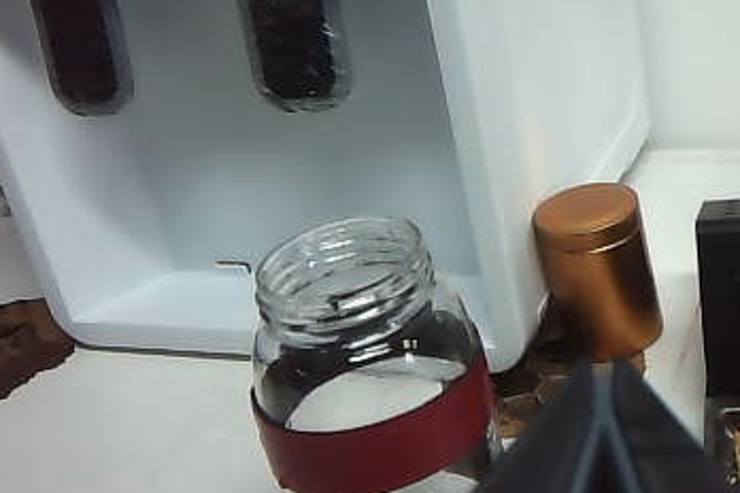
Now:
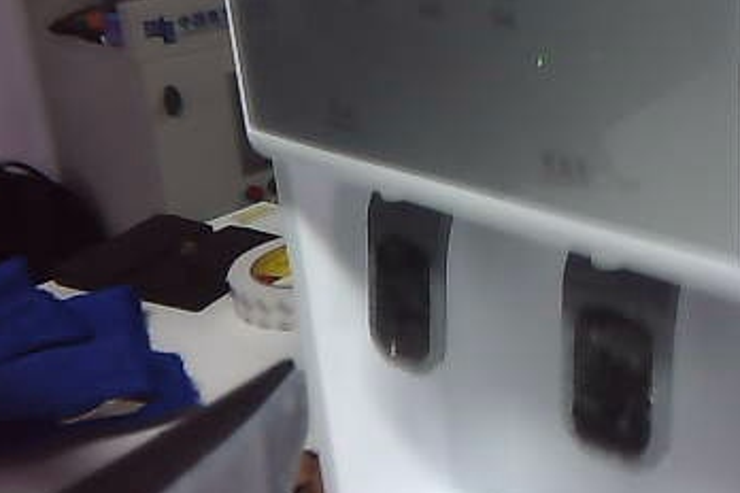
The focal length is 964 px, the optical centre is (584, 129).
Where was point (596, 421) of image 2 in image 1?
[286, 78]
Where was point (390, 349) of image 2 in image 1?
[78, 102]
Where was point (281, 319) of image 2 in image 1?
out of view
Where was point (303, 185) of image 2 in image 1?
out of view
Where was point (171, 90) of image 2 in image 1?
out of view
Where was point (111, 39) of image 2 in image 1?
out of view
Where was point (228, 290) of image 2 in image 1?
out of view
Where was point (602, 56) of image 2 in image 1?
out of view
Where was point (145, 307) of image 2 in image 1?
out of view
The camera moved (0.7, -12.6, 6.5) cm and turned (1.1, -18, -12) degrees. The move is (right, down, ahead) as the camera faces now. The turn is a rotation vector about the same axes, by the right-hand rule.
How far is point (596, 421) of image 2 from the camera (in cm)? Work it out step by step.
Match in image 1: (286, 78)
Lens distortion: small
Without the rotation = (286, 78) rotated by (-1.1, 18, 12) degrees = (610, 71)
Parallax in y = 71 - 421 = -350 px
Pixels from centre = 71 - 129 = -58 px
Depth = (focal length * move down - pixels from centre * move ahead) / parallax = (964 * (-12.6) - (-58) * 6.5) / (-350) = (-12146.4 - (-377)) / (-350) = -11769.4 / (-350) = 33.6 cm
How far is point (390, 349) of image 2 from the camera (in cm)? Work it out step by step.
Match in image 1: (78, 102)
Lens distortion: small
Without the rotation = (78, 102) rotated by (-1.1, 18, 12) degrees = (430, 58)
Parallax in y = 58 - 349 = -291 px
Pixels from centre = 58 - 129 = -71 px
Depth = (focal length * move down - pixels from centre * move ahead) / parallax = (964 * (-12.6) - (-71) * 6.5) / (-291) = (-12146.4 - (-461.5)) / (-291) = -11684.9 / (-291) = 40.2 cm
